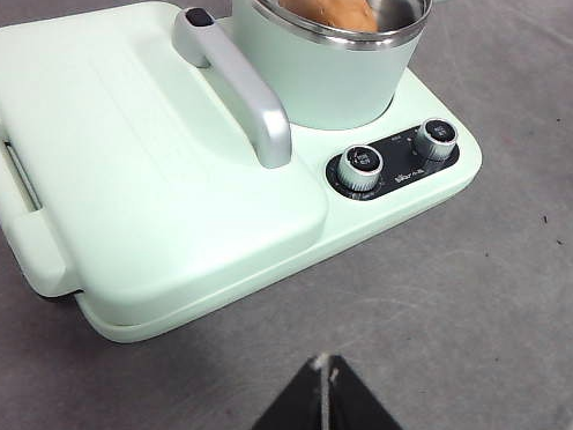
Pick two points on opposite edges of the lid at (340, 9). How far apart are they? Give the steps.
True size: about 13.4 cm
Opposite edges: (258, 9), (430, 9)
Size in the image = 430 - 258 = 172 px
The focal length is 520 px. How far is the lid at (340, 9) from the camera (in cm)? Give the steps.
Distance = focal length * true size / size in the image = 520 * 13.4 / 172 = 40.5 cm
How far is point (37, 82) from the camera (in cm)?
36.0
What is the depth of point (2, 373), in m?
0.337
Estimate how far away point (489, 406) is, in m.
0.396
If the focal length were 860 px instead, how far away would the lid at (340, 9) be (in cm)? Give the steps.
Distance = focal length * true size / size in the image = 860 * 13.4 / 172 = 67.0 cm
